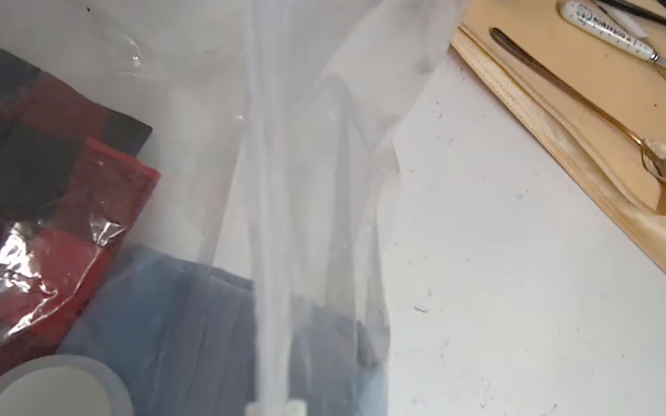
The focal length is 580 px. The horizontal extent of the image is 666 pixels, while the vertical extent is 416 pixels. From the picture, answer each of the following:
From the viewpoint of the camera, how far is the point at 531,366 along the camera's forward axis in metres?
0.32

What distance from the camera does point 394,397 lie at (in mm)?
296

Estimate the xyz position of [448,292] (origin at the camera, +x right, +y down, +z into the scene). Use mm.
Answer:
(69, 46, 326)

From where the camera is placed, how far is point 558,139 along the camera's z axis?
0.38 meters

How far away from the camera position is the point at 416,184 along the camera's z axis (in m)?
0.35

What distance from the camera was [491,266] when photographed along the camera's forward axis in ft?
1.12

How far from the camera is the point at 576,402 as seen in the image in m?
0.32

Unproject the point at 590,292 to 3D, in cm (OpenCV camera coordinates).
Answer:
(16.7, 5.1, 35.1)

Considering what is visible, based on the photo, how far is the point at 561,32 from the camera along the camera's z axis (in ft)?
1.40

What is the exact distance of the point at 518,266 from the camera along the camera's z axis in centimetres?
34.5

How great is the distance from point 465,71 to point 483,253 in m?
0.13

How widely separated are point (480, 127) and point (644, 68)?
175 mm

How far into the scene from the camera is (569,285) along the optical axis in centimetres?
34.9

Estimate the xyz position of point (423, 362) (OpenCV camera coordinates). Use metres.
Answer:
(0.051, 0.078, 0.307)
